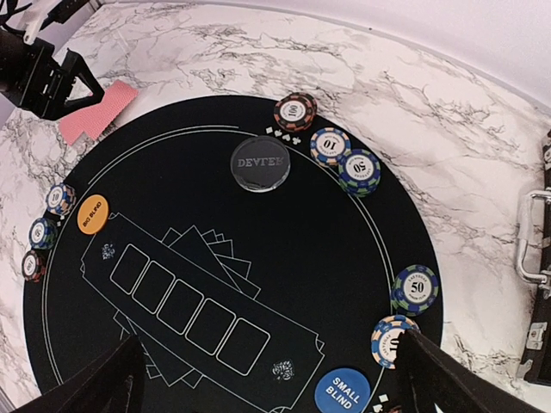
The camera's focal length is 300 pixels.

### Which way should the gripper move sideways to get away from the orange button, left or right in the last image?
right

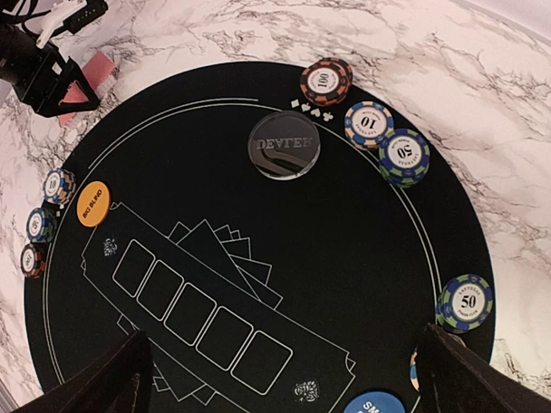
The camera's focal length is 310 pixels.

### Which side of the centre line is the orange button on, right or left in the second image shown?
left

